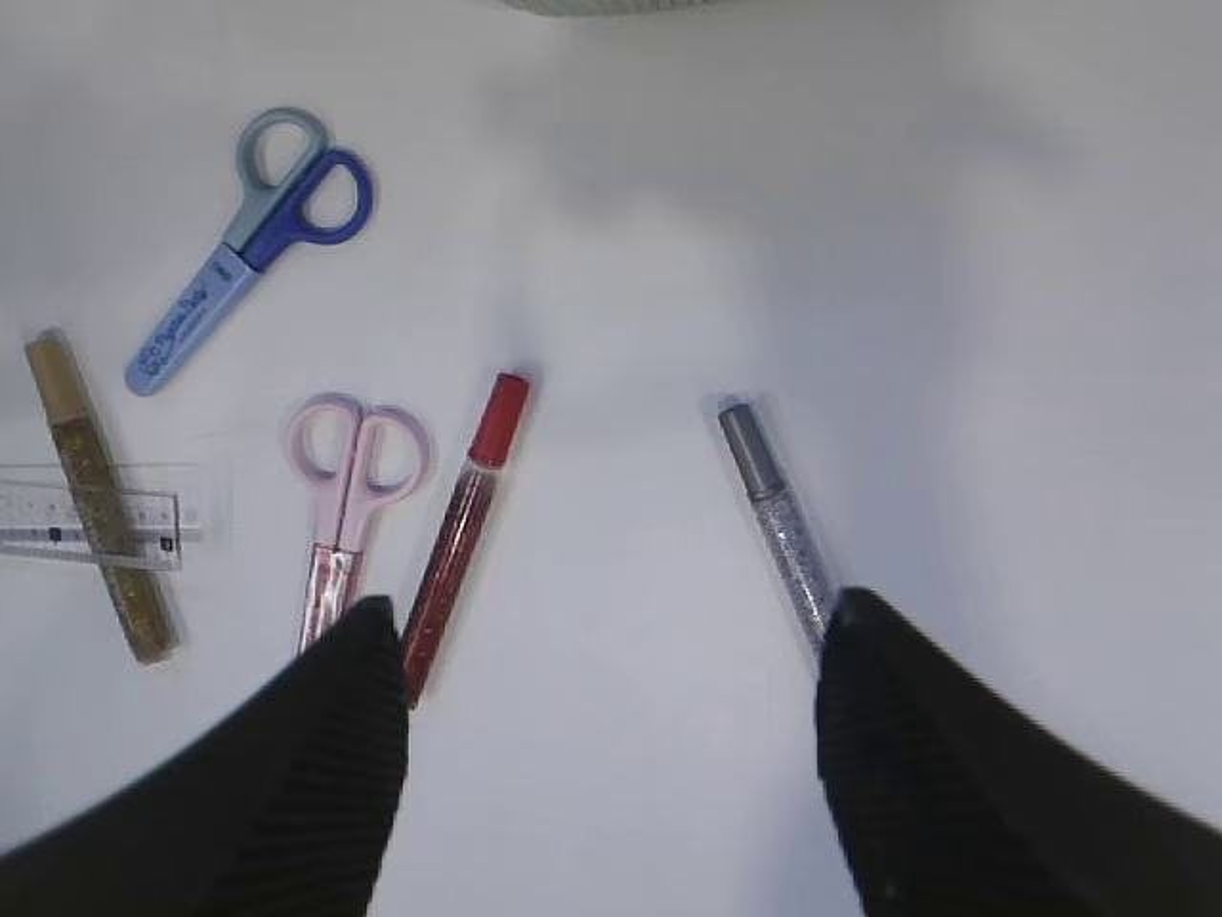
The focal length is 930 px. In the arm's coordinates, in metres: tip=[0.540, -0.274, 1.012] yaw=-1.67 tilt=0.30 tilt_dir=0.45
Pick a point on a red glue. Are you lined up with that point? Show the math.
Red glue: pixel (463, 524)
Where the gripper would land: (691, 389)
Offset right in the picture ≈ -0.081 m
Offset up in the picture ≈ -0.048 m
Picture right, in the arm's axes = (cos(yaw), sin(yaw)) = (cos(-1.67), sin(-1.67)) = (-0.099, -0.995)
Picture up, in the arm's axes = (-sin(yaw), cos(yaw)) = (0.995, -0.099)
Move = offset right * picture right + offset up * picture up = -0.081 * (-0.099, -0.995) + (-0.048) * (0.995, -0.099) = (-0.040, 0.085) m
Target = tip + move = (0.540, -0.274) + (-0.040, 0.085) = (0.500, -0.189) m
Length of the move = sqrt((-0.040)^2 + 0.085^2) = 0.094 m
Lined up (within 0.02 m)? 0.094 >= 0.02, so no
